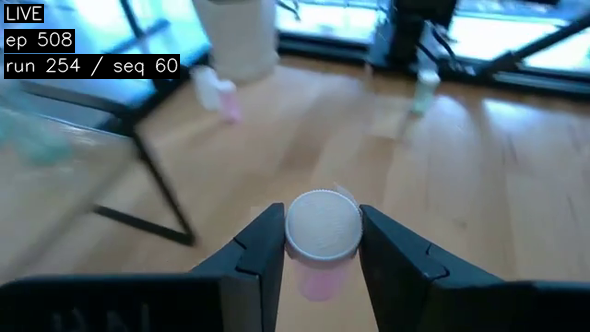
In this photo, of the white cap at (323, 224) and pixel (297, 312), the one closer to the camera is the white cap at (323, 224).
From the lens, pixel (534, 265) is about twelve inches away.
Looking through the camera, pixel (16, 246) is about six inches away.
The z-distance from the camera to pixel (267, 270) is three inches.
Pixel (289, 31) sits twenty-six inches from the camera.
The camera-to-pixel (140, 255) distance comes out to twelve inches.
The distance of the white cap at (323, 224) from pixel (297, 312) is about eight inches.
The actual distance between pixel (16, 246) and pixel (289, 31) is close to twenty-four inches.
